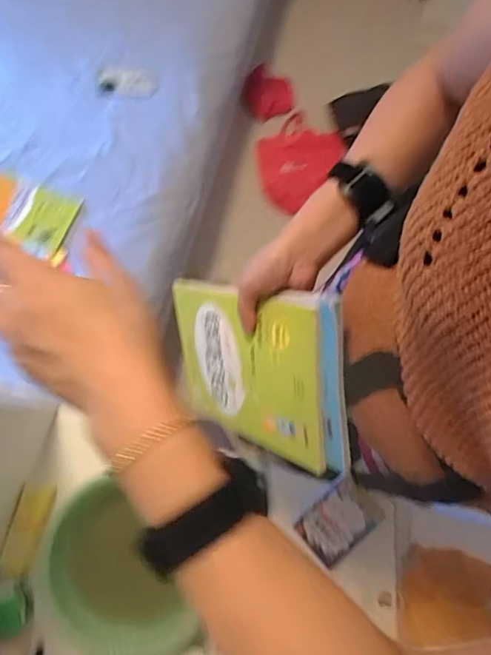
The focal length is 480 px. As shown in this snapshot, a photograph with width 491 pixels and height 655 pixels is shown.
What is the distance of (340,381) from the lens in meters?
0.432

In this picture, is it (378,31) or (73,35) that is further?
(378,31)

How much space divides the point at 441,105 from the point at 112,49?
1551 mm

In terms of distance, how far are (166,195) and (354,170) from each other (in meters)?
0.992

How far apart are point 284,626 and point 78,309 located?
176 millimetres

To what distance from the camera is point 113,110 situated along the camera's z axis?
1354 mm

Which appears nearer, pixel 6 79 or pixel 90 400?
pixel 90 400

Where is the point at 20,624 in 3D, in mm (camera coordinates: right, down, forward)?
(-366, 482, 788)

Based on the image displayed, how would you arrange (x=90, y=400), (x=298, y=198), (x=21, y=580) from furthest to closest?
(x=298, y=198), (x=21, y=580), (x=90, y=400)

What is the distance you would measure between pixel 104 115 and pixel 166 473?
1340 mm

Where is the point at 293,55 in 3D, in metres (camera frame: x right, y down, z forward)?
(0.174, -0.987, 1.756)

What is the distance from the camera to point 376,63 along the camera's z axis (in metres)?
1.834

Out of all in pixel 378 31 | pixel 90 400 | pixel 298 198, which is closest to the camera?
pixel 90 400

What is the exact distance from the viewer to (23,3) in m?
1.434

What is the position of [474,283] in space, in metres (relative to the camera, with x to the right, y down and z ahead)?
(0.119, -0.023, 0.253)

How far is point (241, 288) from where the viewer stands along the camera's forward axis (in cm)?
47.7

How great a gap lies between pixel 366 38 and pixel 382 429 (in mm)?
1833

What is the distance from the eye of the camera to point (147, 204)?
130.5 cm

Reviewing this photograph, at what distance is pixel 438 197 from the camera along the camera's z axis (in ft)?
0.862

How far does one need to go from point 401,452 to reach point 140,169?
124.3cm

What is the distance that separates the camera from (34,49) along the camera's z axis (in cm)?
152.0

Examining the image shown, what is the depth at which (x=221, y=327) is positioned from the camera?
53.6 centimetres
